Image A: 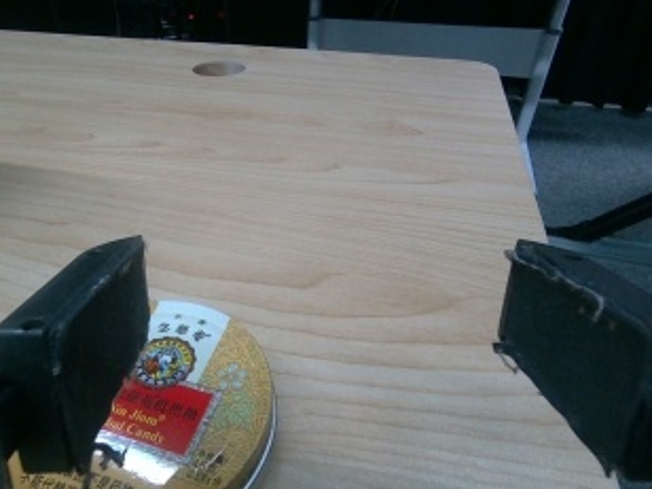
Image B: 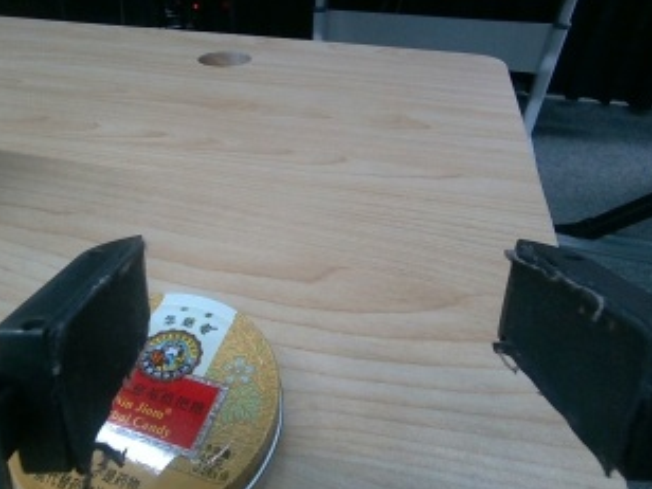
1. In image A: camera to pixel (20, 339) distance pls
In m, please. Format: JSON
{"estimate_m": 0.056}
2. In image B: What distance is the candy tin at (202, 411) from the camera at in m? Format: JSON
{"estimate_m": 0.111}
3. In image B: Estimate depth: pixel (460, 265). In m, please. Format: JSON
{"estimate_m": 0.199}
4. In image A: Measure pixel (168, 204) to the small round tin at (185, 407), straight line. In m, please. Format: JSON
{"estimate_m": 0.139}
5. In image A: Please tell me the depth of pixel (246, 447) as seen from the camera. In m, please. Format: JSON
{"estimate_m": 0.107}
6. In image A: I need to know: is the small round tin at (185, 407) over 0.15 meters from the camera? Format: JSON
{"estimate": false}
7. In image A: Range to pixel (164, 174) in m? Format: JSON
{"estimate_m": 0.254}
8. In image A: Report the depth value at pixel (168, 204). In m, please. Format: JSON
{"estimate_m": 0.230}
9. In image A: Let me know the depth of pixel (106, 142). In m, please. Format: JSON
{"estimate_m": 0.284}
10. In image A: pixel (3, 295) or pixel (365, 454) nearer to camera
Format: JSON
{"estimate": "pixel (365, 454)"}
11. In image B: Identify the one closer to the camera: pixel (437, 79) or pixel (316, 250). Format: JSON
{"estimate": "pixel (316, 250)"}
